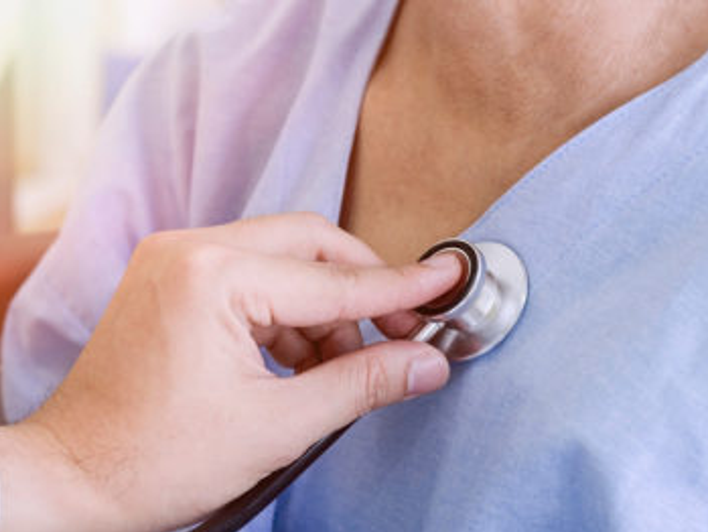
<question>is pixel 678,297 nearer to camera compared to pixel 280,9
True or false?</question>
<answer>true</answer>
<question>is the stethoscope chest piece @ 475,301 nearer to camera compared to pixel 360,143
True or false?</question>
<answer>true</answer>
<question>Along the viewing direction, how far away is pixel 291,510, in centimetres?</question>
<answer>roughly 60.0 cm</answer>
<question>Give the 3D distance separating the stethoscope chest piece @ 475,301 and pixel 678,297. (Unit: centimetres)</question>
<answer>roughly 6.8 cm</answer>
